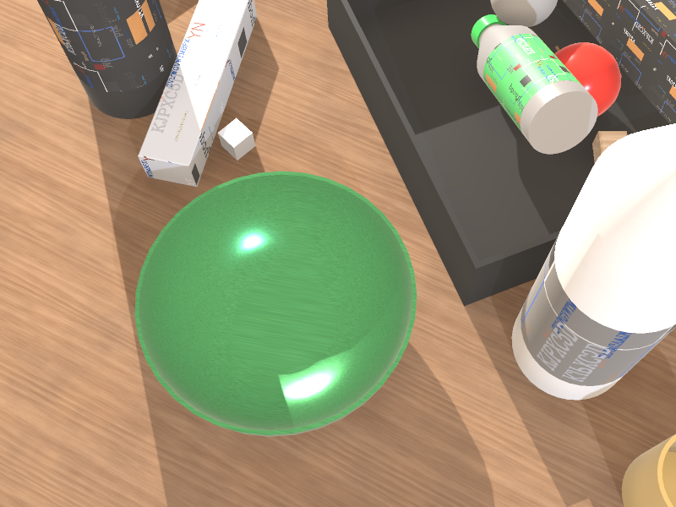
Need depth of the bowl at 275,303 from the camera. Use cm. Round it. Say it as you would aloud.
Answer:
sixty-four centimetres
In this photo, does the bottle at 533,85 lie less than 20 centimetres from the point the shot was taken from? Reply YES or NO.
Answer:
NO
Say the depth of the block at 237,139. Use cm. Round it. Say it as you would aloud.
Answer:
sixty-eight centimetres
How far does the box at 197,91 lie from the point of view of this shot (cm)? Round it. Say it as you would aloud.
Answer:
sixty-nine centimetres
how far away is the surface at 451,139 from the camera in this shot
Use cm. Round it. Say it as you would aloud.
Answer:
seventy centimetres
